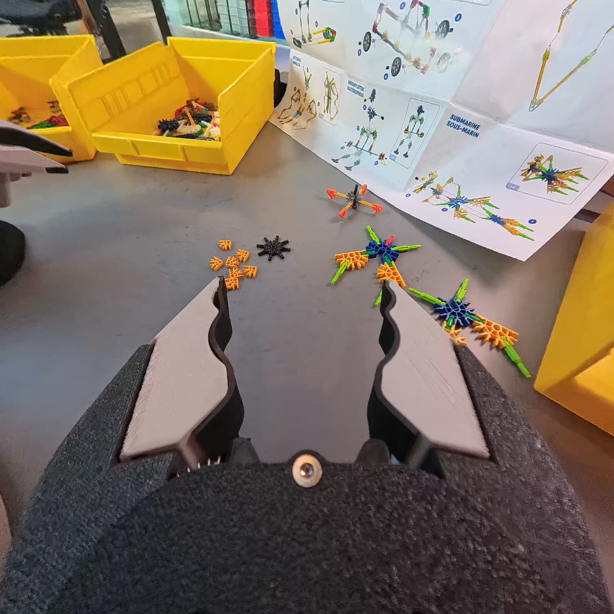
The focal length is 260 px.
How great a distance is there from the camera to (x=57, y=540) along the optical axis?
46mm

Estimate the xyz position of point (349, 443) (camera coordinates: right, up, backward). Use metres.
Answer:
(0.031, -0.101, -0.190)

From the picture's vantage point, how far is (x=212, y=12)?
4.296 metres

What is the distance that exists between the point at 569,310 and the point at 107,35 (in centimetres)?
457.8

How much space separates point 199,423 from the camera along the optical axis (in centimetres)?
6.4

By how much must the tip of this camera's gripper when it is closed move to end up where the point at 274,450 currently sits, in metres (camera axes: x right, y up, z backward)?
(-0.023, -0.119, -0.034)

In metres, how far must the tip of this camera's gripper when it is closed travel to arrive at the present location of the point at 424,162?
0.312

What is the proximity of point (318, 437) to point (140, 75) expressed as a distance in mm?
614

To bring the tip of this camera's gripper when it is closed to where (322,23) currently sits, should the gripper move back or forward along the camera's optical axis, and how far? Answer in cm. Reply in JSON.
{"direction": "forward", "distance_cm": 23.5}

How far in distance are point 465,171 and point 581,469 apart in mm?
322

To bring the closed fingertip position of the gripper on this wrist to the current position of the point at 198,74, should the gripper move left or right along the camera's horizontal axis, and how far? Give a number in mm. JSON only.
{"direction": "left", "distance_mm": 219}

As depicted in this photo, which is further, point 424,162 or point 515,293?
point 424,162

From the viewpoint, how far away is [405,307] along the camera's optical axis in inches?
4.32

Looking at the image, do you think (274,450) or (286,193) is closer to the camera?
(274,450)

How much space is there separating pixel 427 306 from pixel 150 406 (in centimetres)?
25.4

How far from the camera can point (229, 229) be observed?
0.329 meters

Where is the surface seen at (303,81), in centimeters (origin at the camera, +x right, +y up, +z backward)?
(-0.8, 43.1, -49.3)

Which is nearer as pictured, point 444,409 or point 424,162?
point 444,409

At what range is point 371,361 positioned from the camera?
0.743ft

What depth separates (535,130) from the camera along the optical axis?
0.286m

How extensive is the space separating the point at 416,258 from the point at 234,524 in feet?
1.006

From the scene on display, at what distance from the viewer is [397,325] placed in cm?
9.9

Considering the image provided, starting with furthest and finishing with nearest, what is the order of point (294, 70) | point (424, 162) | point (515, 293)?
1. point (294, 70)
2. point (424, 162)
3. point (515, 293)

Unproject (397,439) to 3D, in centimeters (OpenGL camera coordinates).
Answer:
(2.4, -3.5, -6.8)

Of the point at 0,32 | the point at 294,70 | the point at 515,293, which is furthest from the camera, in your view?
the point at 0,32

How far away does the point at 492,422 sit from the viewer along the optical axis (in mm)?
65

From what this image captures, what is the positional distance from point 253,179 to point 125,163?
0.708 feet
